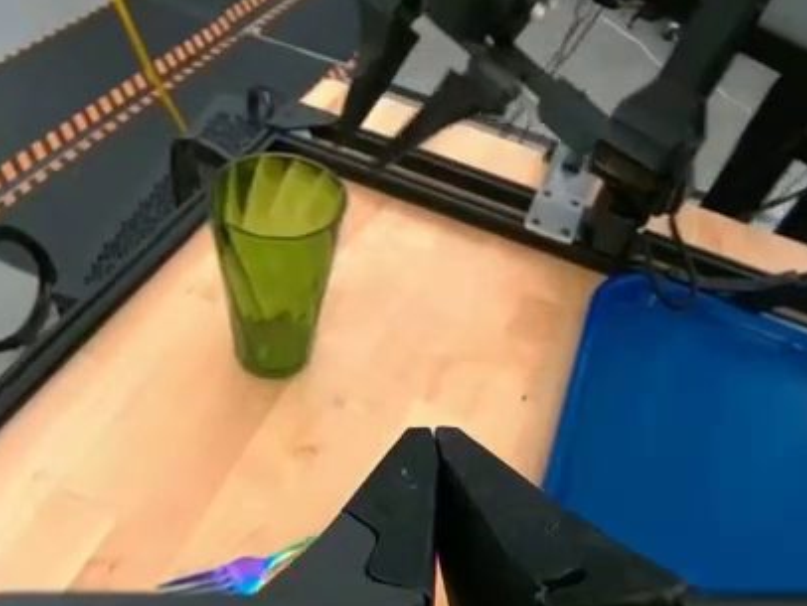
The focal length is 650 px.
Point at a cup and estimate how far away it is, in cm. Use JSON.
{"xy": [279, 197], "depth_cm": 45.2}
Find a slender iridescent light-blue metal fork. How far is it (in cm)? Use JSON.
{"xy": [243, 575], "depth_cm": 40.1}
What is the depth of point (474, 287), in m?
0.605
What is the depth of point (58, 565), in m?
0.394
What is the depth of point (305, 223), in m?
0.455
